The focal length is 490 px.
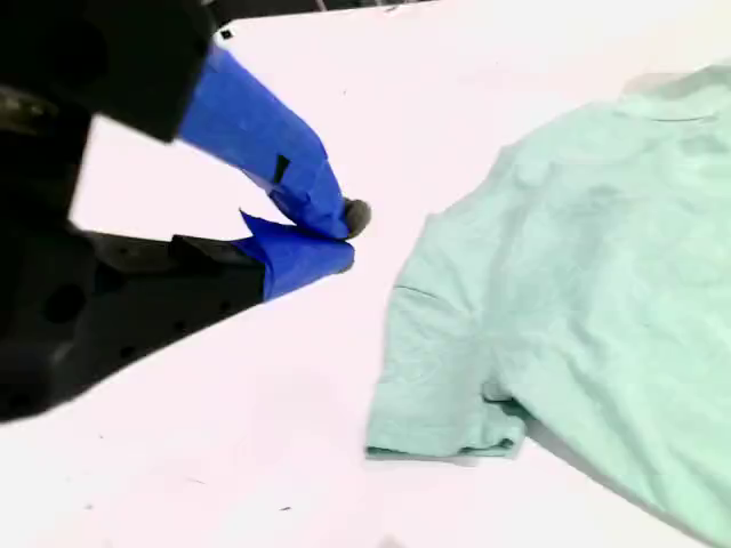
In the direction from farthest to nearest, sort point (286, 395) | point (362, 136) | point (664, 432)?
point (362, 136) → point (286, 395) → point (664, 432)

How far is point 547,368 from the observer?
18.1cm

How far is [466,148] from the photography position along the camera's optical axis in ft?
0.938

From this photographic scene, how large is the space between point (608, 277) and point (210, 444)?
7.43 inches

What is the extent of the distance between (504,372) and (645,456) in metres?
0.052

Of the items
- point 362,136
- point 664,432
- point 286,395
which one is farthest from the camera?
point 362,136

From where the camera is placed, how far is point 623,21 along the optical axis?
12.06 inches

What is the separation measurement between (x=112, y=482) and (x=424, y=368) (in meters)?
0.160

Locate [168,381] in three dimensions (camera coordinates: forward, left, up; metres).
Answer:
(0.261, 0.116, -0.068)

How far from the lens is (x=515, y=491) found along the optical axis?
16.3 cm

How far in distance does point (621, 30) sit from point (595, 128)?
96mm

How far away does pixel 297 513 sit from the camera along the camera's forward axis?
0.189 metres

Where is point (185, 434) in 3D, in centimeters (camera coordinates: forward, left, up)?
(23.5, 9.6, -8.8)

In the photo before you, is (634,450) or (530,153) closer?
(634,450)

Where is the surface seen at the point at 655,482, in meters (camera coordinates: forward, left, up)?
(0.150, -0.078, -0.071)

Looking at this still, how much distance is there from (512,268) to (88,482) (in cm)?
22.8

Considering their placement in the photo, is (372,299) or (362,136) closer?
(372,299)

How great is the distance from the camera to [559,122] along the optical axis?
26.6 centimetres

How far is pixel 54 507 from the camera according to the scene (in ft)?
0.786

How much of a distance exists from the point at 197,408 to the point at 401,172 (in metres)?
0.179

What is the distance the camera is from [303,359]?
0.233 metres

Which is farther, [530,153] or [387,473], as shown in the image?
[530,153]

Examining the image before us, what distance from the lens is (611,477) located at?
0.508 ft
